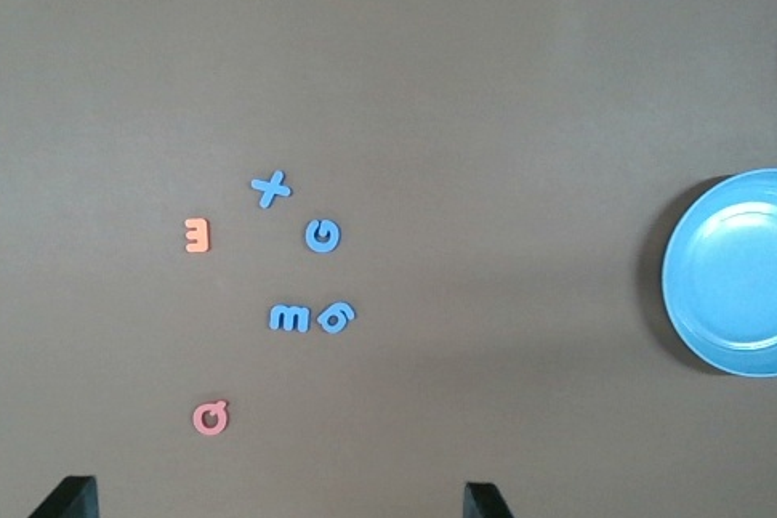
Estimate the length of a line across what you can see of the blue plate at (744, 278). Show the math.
Real size ≈ 19.2 cm
Edges: (745, 174), (745, 374)
Size in the image = 374 - 174 = 200 px
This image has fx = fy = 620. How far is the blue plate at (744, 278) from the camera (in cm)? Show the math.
Depth = focal length * real size / size in the image = 620 * 19.2 / 200 = 59.5 cm
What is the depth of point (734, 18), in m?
0.587
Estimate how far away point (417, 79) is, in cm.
59.3
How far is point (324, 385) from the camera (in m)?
0.617
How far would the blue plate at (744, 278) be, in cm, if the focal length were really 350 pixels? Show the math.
Depth = focal length * real size / size in the image = 350 * 19.2 / 200 = 33.6 cm
